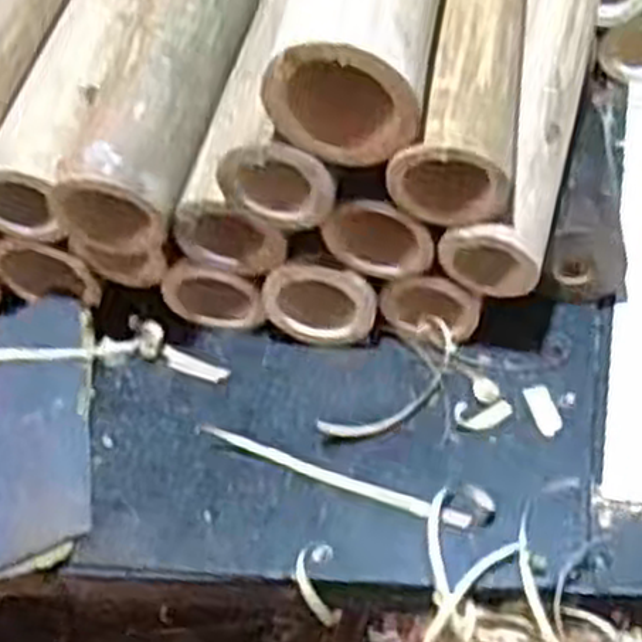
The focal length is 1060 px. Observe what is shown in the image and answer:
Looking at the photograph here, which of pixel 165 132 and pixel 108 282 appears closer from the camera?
pixel 165 132

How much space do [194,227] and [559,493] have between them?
19.2cm

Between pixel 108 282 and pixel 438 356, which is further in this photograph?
pixel 108 282

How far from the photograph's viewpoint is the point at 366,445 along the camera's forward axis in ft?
1.532

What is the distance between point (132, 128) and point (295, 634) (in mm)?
640

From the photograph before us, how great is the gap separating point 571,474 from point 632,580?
50mm

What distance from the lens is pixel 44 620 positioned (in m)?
1.065

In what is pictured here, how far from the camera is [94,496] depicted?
18.90 inches

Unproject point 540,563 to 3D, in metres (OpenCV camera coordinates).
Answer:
(0.087, 0.096, 0.410)

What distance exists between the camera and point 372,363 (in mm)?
495

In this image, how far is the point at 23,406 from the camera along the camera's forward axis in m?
0.519

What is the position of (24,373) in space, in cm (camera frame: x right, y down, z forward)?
(-14.3, 2.6, 53.1)

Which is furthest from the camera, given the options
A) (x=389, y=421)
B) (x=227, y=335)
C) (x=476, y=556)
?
(x=227, y=335)

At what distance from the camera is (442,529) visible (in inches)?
16.93

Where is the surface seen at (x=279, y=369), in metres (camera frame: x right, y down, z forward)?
(-0.019, 0.023, 0.507)

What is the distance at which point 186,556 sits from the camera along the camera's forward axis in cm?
45.6

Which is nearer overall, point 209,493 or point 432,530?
point 432,530

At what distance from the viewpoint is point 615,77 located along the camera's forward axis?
591 millimetres

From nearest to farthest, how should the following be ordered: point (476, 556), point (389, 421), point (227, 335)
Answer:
point (476, 556)
point (389, 421)
point (227, 335)

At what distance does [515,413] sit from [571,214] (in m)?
0.093

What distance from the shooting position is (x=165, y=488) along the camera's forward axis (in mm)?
477

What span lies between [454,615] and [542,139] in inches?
7.98

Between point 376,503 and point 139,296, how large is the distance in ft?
0.546
